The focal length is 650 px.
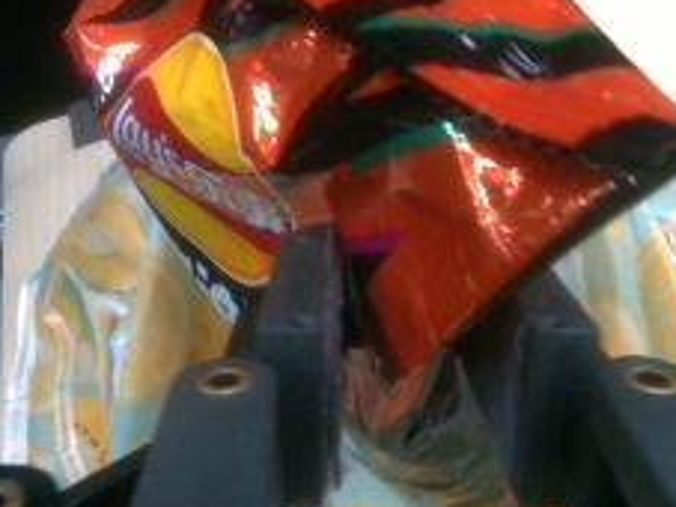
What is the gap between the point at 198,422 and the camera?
0.06 metres

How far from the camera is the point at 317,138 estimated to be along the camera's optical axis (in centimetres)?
10.4

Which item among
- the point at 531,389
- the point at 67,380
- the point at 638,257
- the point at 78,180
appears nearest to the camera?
the point at 531,389

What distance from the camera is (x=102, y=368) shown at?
27.5 centimetres

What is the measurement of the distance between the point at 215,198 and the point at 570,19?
0.07 meters

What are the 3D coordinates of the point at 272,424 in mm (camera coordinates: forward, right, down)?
(63, -6, 17)

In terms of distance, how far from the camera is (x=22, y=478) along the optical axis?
0.06 meters

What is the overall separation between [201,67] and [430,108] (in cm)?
5.7

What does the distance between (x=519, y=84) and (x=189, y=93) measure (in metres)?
0.07

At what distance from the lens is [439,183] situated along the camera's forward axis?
3.41 inches

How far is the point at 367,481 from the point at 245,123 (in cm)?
16.3

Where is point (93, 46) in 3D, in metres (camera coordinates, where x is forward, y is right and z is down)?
(0.152, -0.058, -0.049)

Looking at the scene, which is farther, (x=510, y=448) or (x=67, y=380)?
(x=67, y=380)

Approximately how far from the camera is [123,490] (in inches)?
2.56

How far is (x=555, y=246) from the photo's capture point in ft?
0.26

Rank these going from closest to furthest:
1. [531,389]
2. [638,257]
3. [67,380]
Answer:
[531,389], [638,257], [67,380]

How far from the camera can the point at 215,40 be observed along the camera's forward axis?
124 millimetres

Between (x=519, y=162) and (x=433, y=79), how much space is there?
0.054 feet

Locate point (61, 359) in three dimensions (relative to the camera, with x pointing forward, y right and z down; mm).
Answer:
(284, -121, 46)

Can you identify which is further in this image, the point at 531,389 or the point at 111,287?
the point at 111,287

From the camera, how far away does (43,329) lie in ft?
0.96

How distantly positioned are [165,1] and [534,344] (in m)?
0.11

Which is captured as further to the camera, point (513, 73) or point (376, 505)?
point (376, 505)
